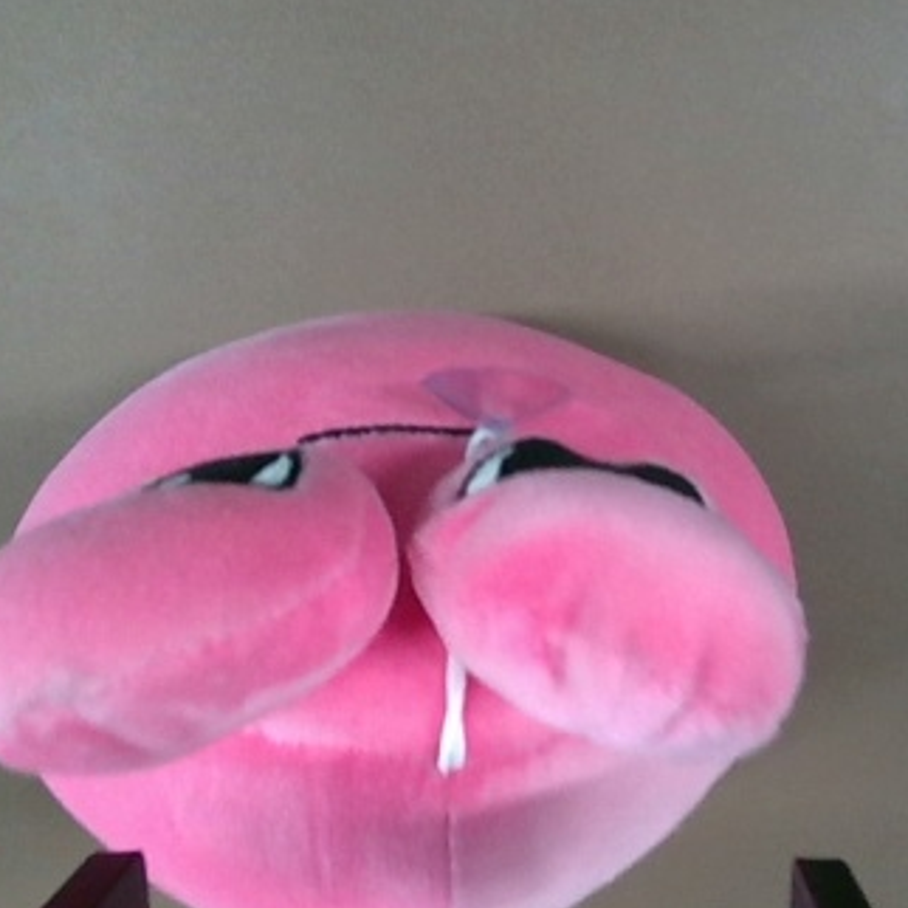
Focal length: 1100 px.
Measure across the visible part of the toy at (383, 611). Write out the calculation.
Physical size ≈ 14.2 cm
Endpoints: (118, 404), (667, 832)
Size in the image = √((667 − 118)² + (832 − 404)²) = 696 px
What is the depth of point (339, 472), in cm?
15.2
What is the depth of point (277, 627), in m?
0.133
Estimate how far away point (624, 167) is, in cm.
30.5
